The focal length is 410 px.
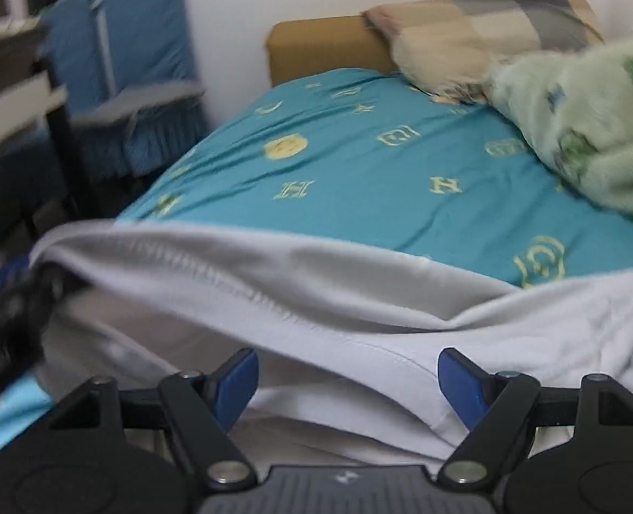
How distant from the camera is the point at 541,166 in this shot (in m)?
0.557

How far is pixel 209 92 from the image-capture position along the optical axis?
1.408m

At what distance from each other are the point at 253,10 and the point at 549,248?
4.080 ft

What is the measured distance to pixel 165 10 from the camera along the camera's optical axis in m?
1.195

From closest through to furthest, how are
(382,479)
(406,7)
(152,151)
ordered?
(382,479) → (406,7) → (152,151)

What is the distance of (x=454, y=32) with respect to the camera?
875 millimetres

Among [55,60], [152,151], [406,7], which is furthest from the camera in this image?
[55,60]

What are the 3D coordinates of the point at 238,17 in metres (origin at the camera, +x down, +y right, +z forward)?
(-0.829, -0.287, 1.215)

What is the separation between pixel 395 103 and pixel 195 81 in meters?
0.881

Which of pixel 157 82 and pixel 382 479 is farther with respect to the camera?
pixel 157 82

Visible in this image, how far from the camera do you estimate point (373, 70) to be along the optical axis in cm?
107.0

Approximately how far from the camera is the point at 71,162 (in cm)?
86.7

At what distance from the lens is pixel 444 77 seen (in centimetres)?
86.1

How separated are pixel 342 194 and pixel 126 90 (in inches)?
49.24

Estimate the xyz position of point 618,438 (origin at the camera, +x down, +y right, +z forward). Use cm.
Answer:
(3.3, 5.4, 5.3)

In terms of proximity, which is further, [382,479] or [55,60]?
[55,60]

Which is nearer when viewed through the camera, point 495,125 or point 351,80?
point 495,125

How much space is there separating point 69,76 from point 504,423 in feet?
5.961

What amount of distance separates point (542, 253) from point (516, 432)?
395 millimetres

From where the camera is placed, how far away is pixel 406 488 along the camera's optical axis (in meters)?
0.052

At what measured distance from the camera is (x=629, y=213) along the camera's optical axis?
1.370ft

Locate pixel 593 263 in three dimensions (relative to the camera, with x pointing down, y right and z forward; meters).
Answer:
(0.007, 0.301, 0.368)

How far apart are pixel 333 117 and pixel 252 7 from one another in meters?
0.750
